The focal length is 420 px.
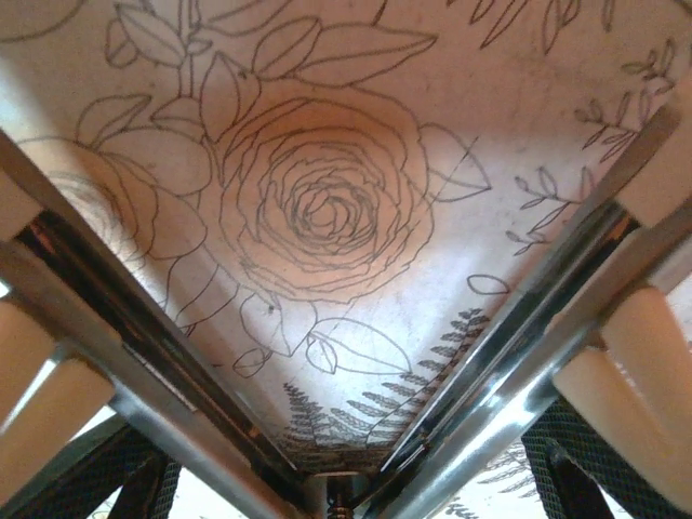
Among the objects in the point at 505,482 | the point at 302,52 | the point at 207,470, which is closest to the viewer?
the point at 302,52

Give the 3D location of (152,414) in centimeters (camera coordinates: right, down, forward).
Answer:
(-3.3, 2.5, 7.0)

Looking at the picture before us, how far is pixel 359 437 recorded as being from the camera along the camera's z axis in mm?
109

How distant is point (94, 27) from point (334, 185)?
0.126 ft

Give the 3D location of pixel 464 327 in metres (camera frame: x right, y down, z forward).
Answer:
(0.024, 0.013, 0.087)

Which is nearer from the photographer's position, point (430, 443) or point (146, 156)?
point (146, 156)

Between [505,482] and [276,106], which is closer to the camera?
[276,106]

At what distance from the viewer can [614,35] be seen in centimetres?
5.7

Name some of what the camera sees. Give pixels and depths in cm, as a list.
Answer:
- cloth (324, 205): 7.0 cm

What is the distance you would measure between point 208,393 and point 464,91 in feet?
0.240

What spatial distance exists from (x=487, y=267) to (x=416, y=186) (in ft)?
0.073

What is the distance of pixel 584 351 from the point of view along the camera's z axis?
0.216ft

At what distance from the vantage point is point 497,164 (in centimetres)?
6.7

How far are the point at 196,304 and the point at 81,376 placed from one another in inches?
0.95

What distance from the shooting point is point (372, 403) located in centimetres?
10.1

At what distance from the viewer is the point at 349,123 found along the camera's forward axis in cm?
6.2

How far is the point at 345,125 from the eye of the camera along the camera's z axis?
6.3 centimetres

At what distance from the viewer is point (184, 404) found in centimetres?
7.6
